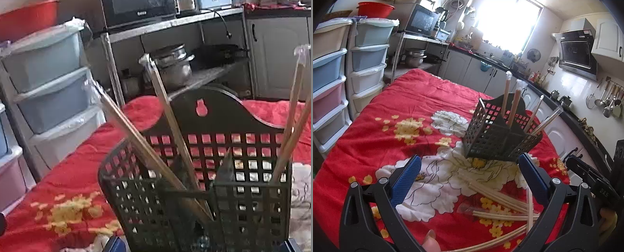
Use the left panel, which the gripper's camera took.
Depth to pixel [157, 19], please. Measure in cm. 125.7 cm
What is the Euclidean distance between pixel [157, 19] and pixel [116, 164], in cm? 108.7 cm
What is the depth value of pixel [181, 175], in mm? 279 mm
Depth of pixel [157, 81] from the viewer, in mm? 284 mm
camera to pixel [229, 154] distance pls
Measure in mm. 272 mm
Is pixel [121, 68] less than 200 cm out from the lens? yep
